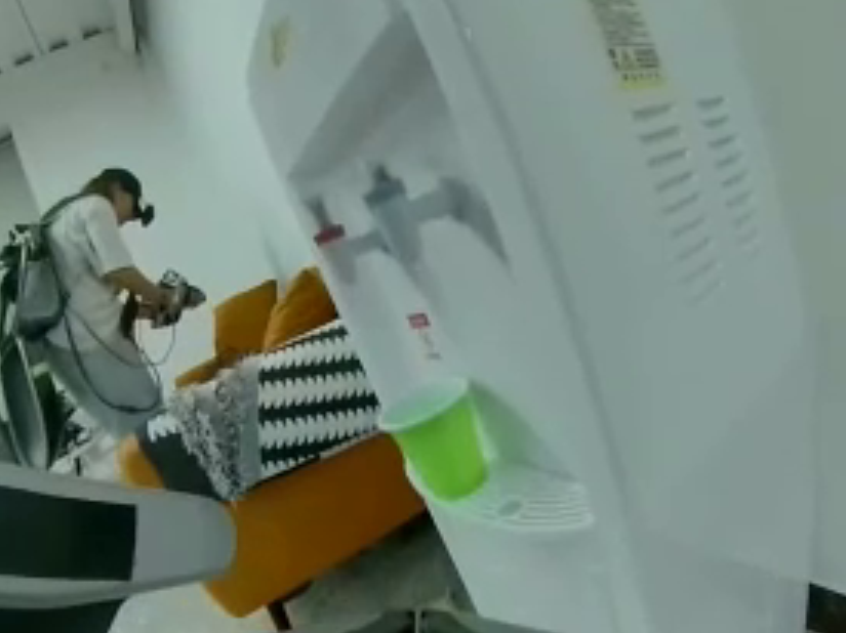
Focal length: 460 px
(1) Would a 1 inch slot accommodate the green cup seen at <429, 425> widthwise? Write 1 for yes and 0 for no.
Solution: 0
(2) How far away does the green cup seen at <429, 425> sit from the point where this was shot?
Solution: 313 millimetres
